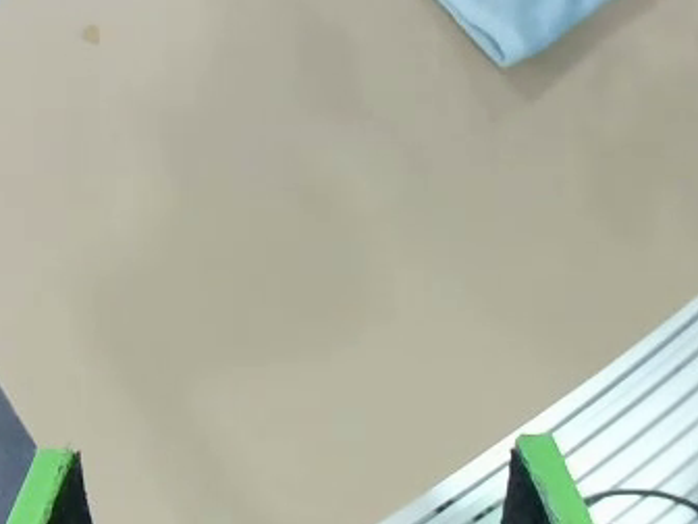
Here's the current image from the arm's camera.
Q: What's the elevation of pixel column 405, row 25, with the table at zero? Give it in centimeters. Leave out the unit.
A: 0.0
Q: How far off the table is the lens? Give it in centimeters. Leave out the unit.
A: 60.8
